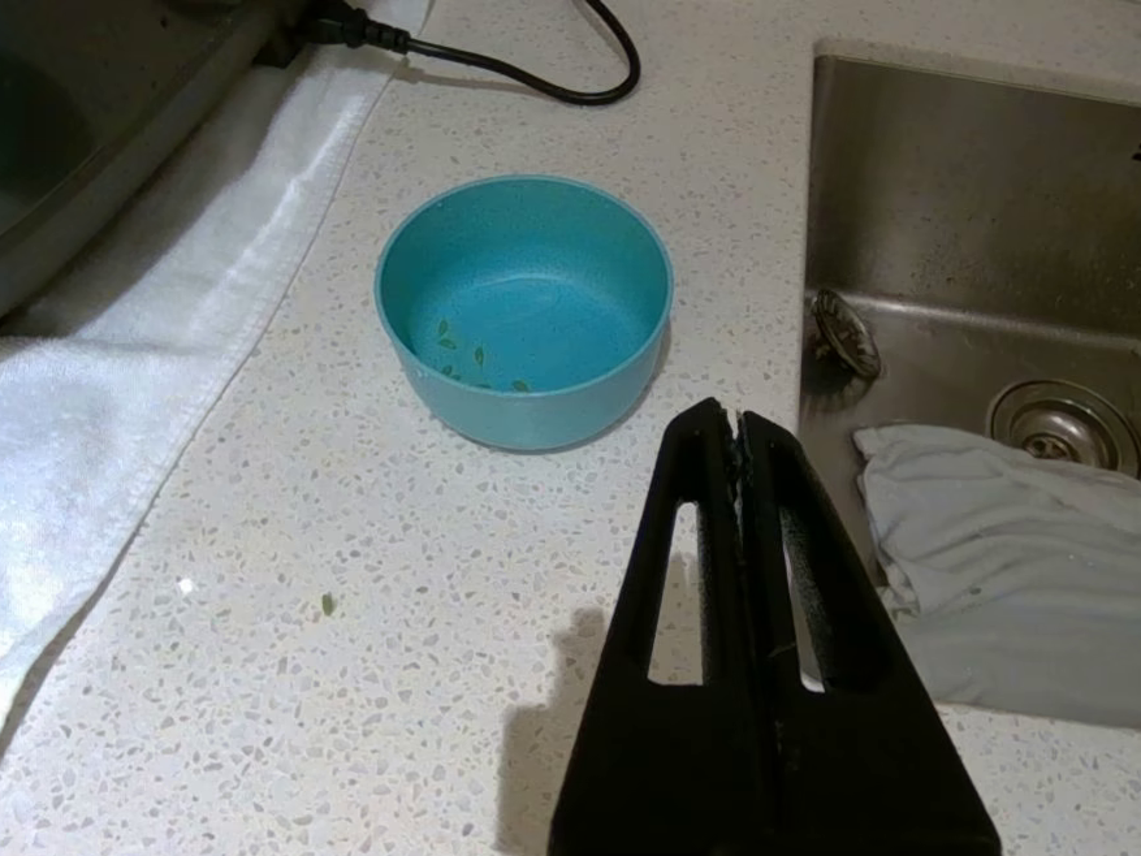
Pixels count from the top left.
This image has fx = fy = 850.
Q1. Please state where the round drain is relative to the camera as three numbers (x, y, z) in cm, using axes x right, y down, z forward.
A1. (31.0, -3.9, 64.3)

